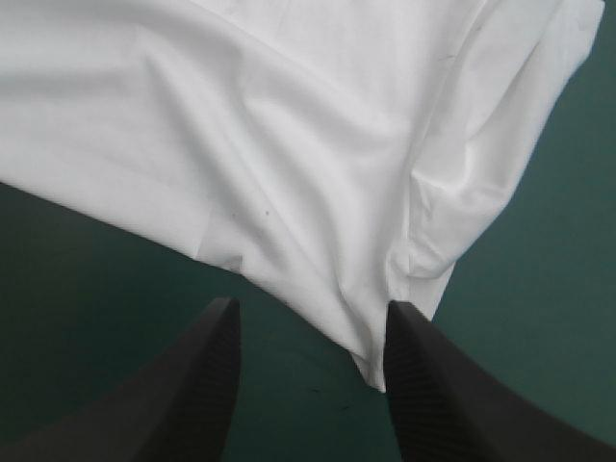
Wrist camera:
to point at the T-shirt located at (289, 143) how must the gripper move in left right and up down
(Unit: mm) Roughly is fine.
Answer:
13 to the left, then 7 up
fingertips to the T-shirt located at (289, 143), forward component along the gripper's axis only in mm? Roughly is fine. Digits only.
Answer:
184
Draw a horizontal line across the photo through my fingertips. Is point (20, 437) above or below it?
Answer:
below
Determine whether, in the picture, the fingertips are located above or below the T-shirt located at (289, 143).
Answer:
below
